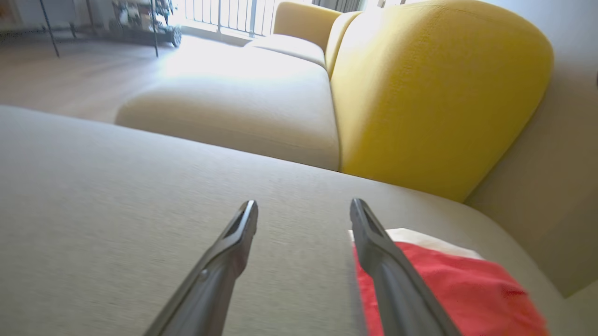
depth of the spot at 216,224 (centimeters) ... 24.7
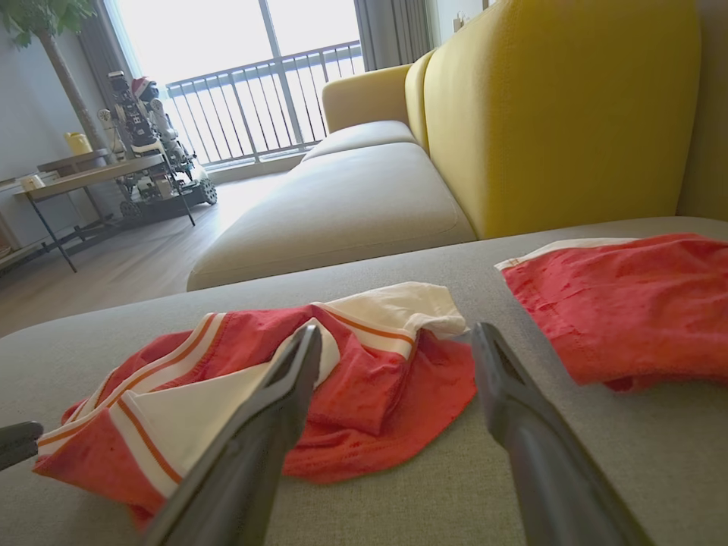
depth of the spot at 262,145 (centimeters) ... 414.1
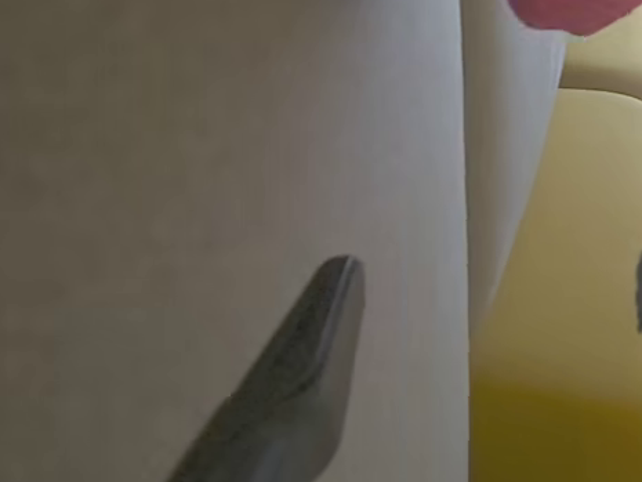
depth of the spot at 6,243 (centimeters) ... 13.8
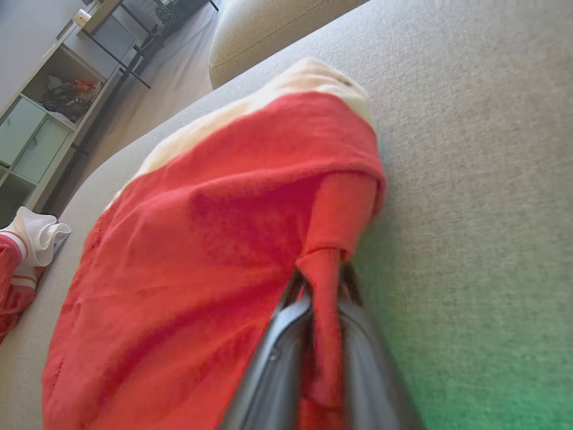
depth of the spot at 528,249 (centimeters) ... 7.8
